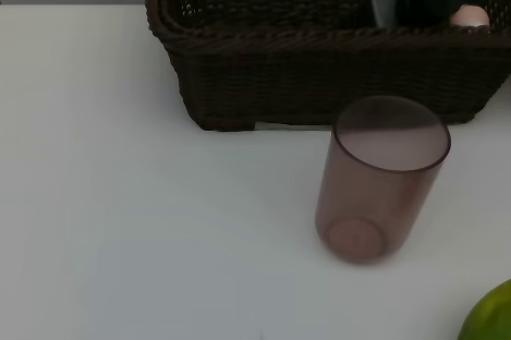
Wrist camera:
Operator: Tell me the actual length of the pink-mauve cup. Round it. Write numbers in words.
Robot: eleven centimetres
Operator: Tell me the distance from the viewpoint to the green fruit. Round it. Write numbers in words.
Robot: thirty-four centimetres
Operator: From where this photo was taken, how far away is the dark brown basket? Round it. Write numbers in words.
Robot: forty-six centimetres
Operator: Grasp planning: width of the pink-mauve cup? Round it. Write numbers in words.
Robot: six centimetres
